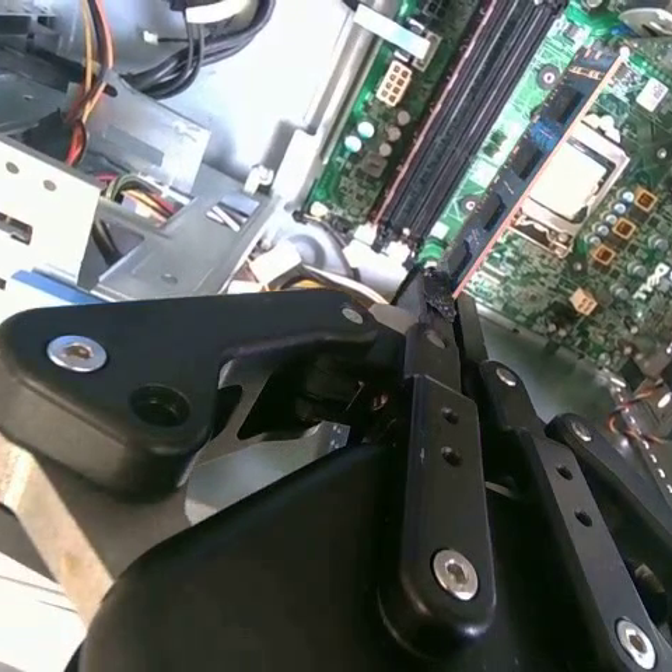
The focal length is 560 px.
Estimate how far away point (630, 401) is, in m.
0.336
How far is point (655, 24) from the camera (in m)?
0.223
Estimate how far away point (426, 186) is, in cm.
29.9
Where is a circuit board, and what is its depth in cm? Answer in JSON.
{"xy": [377, 133], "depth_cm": 28.9}
